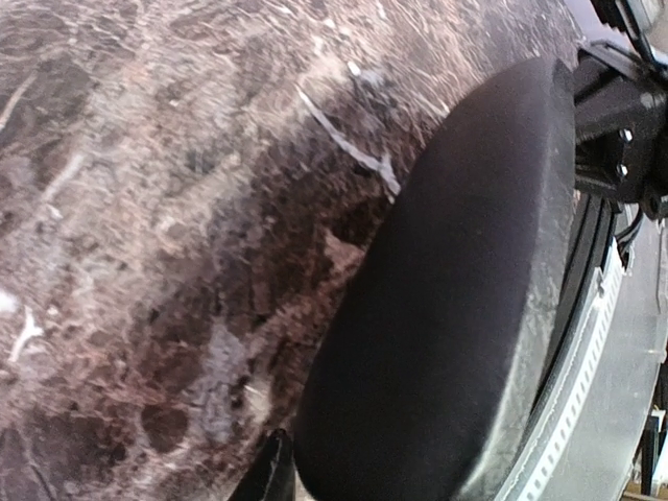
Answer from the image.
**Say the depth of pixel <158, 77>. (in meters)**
Looks like 0.100 metres.

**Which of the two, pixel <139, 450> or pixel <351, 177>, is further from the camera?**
Pixel <351, 177> sits farther back.

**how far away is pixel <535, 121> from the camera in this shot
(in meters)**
Close to 0.077 metres.

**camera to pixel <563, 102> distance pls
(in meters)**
0.080 metres.

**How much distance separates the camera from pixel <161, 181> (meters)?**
The depth is 0.100 metres.

